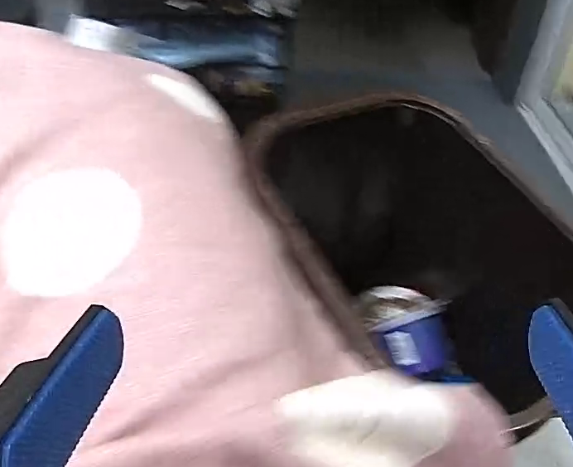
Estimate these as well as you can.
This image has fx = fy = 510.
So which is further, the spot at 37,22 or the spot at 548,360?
The more distant is the spot at 37,22.
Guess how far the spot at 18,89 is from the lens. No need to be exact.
The depth is 29 cm.
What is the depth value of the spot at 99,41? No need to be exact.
It's 72 cm away.
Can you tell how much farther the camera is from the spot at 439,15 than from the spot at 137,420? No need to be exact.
That's about 200 cm.
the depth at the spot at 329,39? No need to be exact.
Roughly 192 cm.
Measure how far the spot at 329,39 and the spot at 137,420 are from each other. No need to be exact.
Close to 196 cm.
